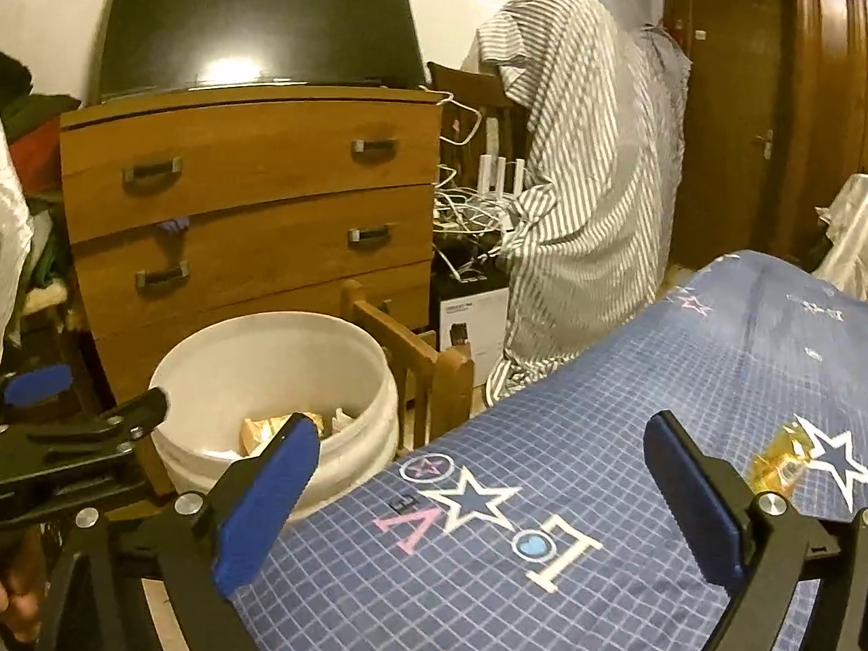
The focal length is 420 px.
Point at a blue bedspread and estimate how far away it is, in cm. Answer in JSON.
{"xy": [550, 616], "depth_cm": 19.4}
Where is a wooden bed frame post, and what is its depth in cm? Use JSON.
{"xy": [442, 372], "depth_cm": 40.6}
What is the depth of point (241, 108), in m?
0.576
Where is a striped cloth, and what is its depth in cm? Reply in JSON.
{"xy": [584, 189], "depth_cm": 130.6}
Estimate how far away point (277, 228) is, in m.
0.717
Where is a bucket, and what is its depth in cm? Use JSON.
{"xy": [265, 338], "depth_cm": 45.1}
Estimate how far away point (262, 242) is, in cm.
70.5
